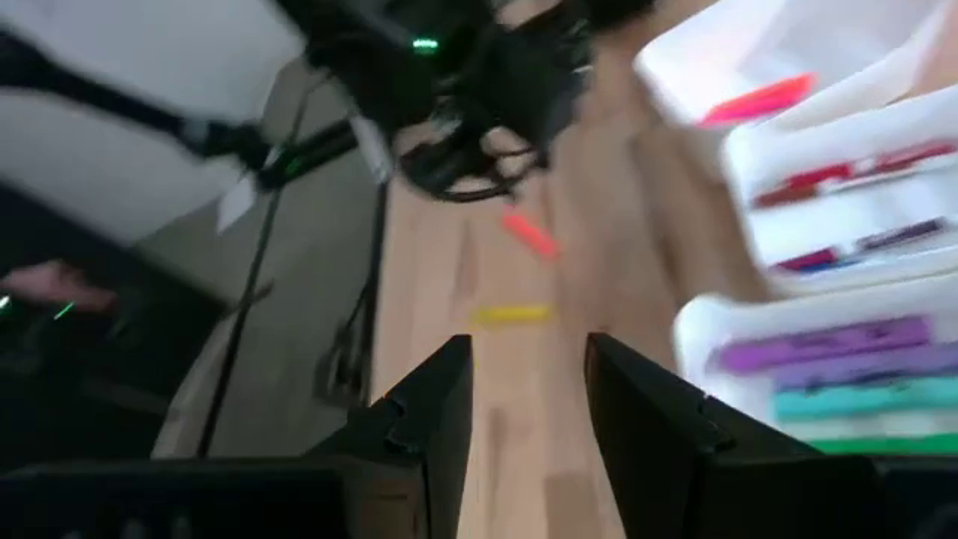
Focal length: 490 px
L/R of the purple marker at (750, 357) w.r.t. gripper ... right
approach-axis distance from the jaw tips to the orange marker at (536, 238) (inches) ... 15.2
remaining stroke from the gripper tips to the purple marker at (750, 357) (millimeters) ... 195
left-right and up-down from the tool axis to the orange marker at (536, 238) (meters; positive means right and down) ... 0.039, 0.092
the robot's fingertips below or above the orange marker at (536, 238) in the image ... below
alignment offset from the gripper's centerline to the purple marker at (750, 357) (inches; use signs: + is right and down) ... 6.7, 4.7
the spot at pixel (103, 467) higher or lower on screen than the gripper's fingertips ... lower
